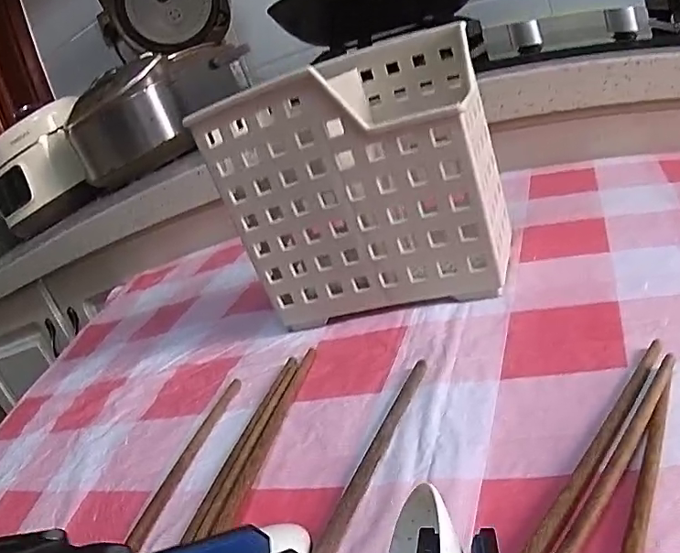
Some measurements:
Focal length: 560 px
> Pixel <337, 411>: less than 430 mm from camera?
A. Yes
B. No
A
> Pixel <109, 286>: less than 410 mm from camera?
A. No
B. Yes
A
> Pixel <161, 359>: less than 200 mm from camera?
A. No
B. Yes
A
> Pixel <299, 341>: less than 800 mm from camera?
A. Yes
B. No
A
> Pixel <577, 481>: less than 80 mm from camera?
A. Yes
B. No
B
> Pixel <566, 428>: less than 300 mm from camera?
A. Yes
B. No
A
